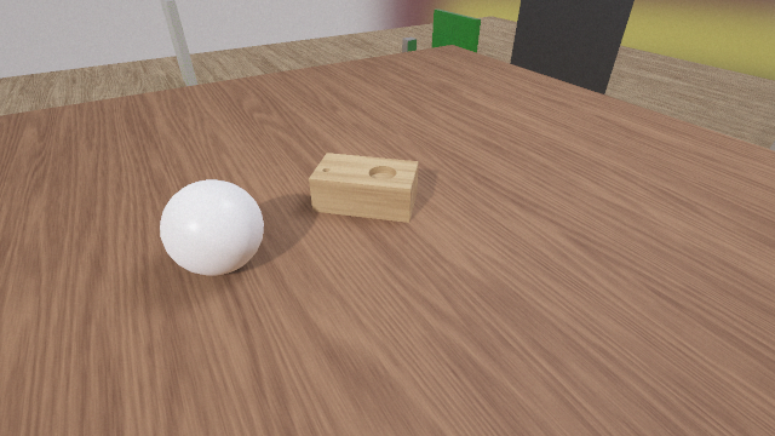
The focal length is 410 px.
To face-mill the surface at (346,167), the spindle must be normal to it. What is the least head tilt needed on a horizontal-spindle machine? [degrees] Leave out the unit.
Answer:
90
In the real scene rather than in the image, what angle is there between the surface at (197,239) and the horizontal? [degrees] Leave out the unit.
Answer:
66
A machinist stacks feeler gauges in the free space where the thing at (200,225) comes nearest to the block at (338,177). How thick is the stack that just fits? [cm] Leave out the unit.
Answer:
4.7
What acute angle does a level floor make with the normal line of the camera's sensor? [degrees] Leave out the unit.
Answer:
36
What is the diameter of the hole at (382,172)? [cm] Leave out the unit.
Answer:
2.0
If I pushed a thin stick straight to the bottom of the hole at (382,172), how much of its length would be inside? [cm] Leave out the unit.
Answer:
0.6
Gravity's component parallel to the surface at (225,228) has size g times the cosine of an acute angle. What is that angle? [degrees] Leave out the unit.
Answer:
29
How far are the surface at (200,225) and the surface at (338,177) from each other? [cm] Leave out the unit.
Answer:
10.4
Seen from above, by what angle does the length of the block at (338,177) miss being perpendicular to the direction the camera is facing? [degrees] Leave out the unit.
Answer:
11
